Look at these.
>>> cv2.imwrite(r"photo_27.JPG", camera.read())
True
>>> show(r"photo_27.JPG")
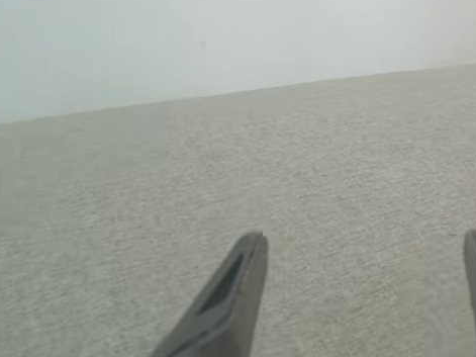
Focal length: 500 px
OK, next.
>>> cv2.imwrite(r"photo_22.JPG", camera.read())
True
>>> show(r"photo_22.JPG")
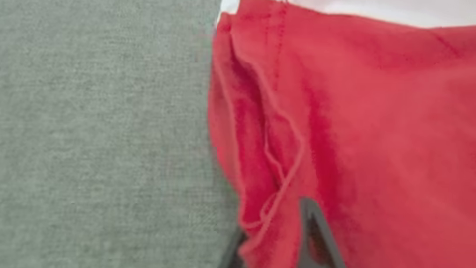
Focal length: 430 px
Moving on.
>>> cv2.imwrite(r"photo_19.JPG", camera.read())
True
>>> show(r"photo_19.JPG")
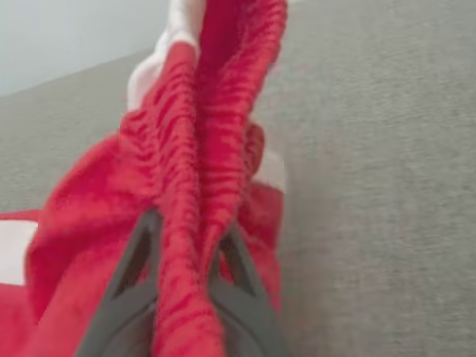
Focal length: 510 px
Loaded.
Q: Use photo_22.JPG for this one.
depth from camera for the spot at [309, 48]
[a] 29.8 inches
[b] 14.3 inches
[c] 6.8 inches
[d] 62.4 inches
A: [c] 6.8 inches
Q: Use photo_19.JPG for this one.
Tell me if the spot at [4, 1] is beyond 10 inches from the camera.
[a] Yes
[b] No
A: [a] Yes
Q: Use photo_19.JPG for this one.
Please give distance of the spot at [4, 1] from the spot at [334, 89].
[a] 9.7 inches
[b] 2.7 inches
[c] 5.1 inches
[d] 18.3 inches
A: [d] 18.3 inches
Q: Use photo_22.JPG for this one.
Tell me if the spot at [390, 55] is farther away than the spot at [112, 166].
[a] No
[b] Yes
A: [b] Yes
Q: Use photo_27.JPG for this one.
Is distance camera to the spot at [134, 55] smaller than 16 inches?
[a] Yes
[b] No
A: [b] No
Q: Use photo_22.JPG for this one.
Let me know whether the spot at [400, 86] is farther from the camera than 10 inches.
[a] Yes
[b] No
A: [b] No
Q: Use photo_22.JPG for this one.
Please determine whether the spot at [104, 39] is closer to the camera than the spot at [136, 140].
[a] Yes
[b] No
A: [b] No
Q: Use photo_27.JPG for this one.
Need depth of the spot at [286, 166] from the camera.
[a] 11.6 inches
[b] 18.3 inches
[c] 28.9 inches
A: [a] 11.6 inches
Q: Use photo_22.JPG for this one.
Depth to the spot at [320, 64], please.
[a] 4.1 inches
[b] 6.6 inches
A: [b] 6.6 inches
